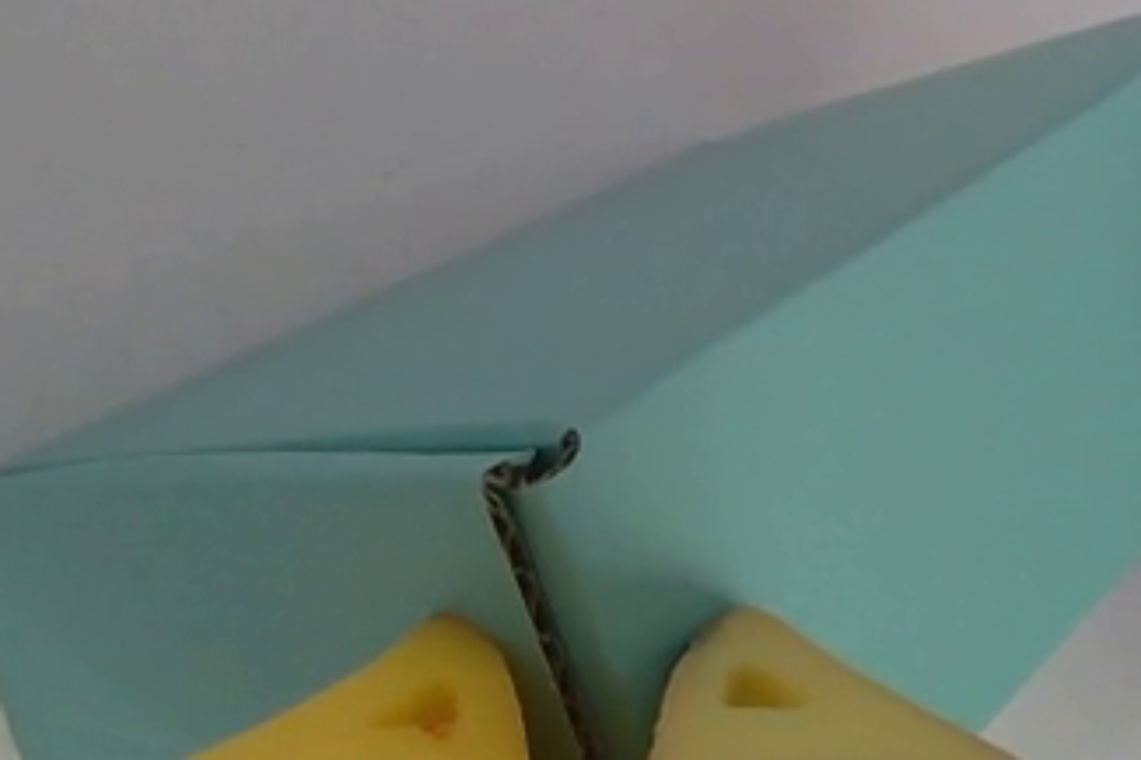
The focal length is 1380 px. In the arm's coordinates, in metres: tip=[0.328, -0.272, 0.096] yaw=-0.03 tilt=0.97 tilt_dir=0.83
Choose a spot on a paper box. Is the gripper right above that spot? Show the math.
Paper box: pixel (880, 372)
Where the gripper would land: (61, 625)
Gap right in the image ~ 0.021 m
Gap up in the image ~ 0.024 m
Image right, in the arm's axes = (cos(yaw), sin(yaw)) = (cos(-0.03), sin(-0.03)) = (1.000, -0.030)
Image up, in the arm's axes = (-sin(yaw), cos(yaw)) = (0.030, 1.000)
Move = gap right * image right + gap up * image up = 0.021 * (1.000, -0.030) + 0.024 * (0.030, 1.000) = (0.022, 0.023) m
Target = tip + move = (0.328, -0.272) + (0.022, 0.023) = (0.350, -0.249) m
Length of the move = sqrt(0.022**2 + 0.023**2) = 0.032 m
Lined up (within 0.02 m)? 0.032 >= 0.02, so no
